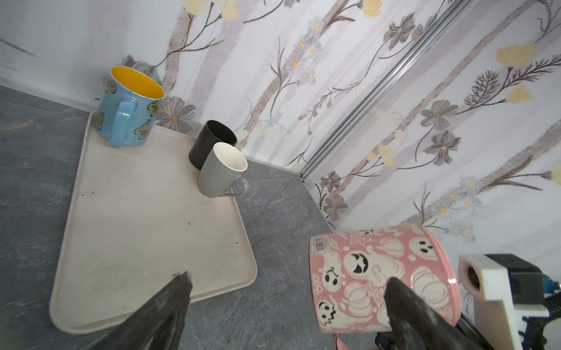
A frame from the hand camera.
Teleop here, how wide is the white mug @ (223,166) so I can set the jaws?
94 mm
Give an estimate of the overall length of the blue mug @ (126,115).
146 mm
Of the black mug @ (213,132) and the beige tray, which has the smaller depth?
The beige tray
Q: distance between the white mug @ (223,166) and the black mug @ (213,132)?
149 mm
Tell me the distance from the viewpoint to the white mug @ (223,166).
385 mm
